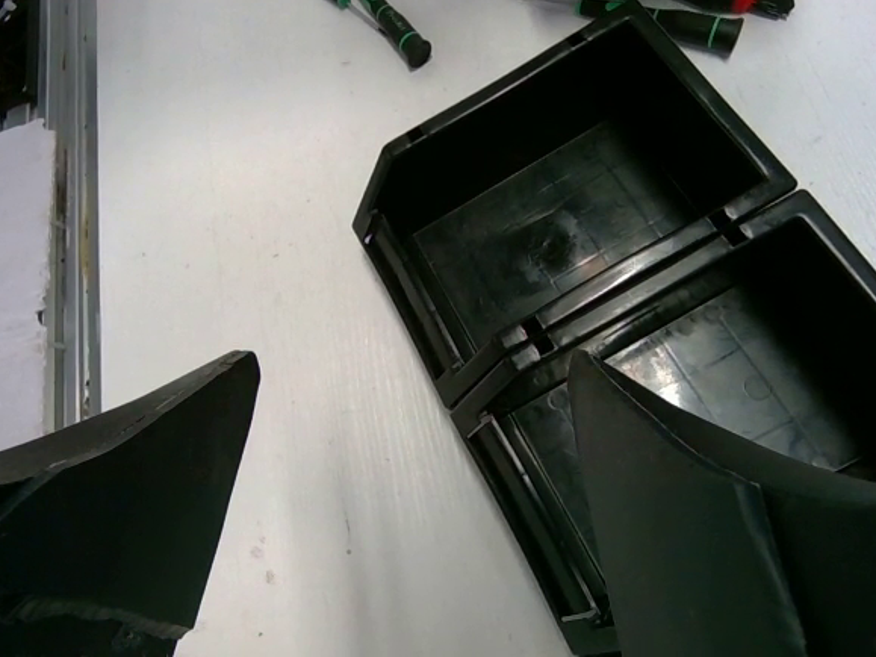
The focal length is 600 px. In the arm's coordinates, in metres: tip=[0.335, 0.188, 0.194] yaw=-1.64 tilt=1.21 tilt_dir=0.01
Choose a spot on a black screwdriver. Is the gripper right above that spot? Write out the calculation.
Black screwdriver: pixel (710, 32)
Where the gripper would land: (484, 427)
Gap right in the image ≈ 0.132 m
Gap up in the image ≈ 0.223 m
Image right, in the arm's axes = (cos(yaw), sin(yaw)) = (cos(-1.64), sin(-1.64)) = (-0.069, -0.998)
Image up, in the arm's axes = (-sin(yaw), cos(yaw)) = (0.998, -0.069)
Move = gap right × image right + gap up × image up = 0.132 × (-0.069, -0.998) + 0.223 × (0.998, -0.069) = (0.213, -0.147) m
Target = tip + move = (0.335, 0.188) + (0.213, -0.147) = (0.548, 0.041) m
Distance to move = √(0.213² + (-0.147)²) = 0.259 m
Lined up (within 0.02 m)? 0.259 ≥ 0.02, so no
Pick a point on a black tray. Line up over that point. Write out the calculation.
Black tray: pixel (602, 161)
Where the gripper would land: (484, 427)
Gap right in the image ≈ 0.067 m
Gap up in the image ≈ 0.155 m
Image right, in the arm's axes = (cos(yaw), sin(yaw)) = (cos(-1.64), sin(-1.64)) = (-0.069, -0.998)
Image up, in the arm's axes = (-sin(yaw), cos(yaw)) = (0.998, -0.069)
Move = gap right × image right + gap up × image up = 0.067 × (-0.069, -0.998) + 0.155 × (0.998, -0.069) = (0.150, -0.078) m
Target = tip + move = (0.335, 0.188) + (0.150, -0.078) = (0.485, 0.110) m
Distance to move = √(0.150² + (-0.078)²) = 0.169 m
Lined up already (within 0.02 m)? 0.169 ≥ 0.02, so no
